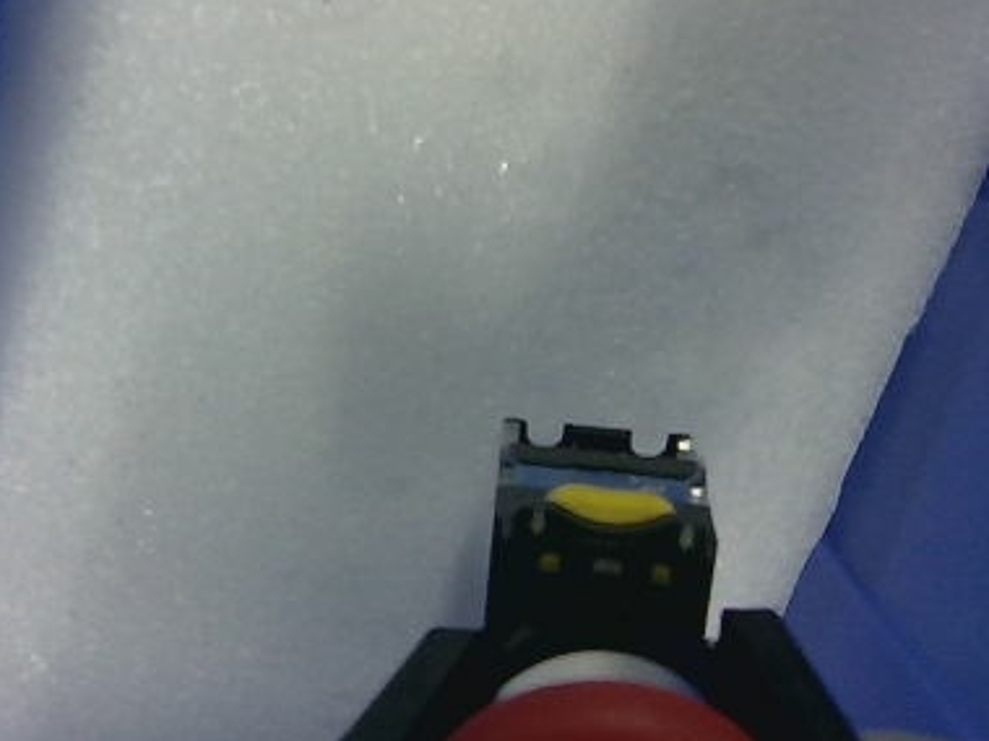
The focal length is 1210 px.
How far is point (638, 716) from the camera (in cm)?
11.9
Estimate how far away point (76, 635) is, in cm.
22.0
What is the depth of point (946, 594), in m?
0.191
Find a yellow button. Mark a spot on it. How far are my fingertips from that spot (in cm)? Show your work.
Where the fingertips would meet: pixel (590, 683), depth ≈ 16.0 cm
Yellow button: pixel (602, 505), depth ≈ 15.5 cm
Forward = object depth - fingertip depth = 15.5 - 16.0 = -0.5 cm
Right of the fingertips ≈ 0.1 cm
Down from the fingertips ≈ -2.5 cm
Total distance = √(forward² + right² + down²) = √((-0.5)² + 0.1² + (-2.5)²) = 2.6 cm
